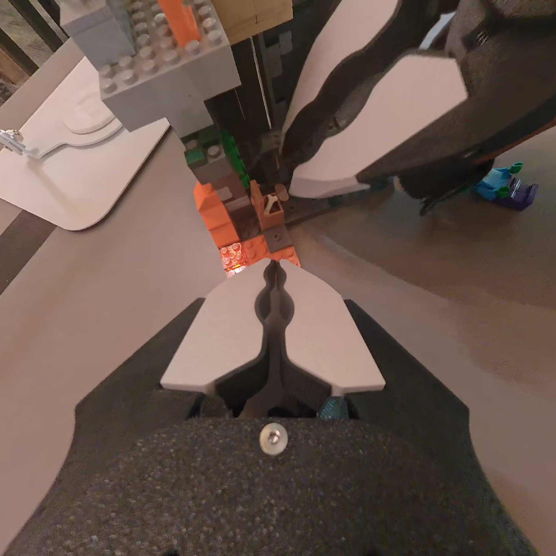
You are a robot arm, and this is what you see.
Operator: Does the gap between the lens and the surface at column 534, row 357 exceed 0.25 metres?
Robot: No
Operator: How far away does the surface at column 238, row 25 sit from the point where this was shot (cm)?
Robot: Looks like 9.8 centimetres.
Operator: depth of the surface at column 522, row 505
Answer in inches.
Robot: The surface at column 522, row 505 sits about 4.0 inches away.
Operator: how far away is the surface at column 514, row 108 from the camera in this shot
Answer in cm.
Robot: It's about 6.1 centimetres away.
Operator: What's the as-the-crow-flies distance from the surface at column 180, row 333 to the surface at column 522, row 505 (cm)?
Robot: Around 16.3 centimetres, point to point.
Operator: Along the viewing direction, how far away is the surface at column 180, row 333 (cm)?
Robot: Somewhere near 7.8 centimetres.
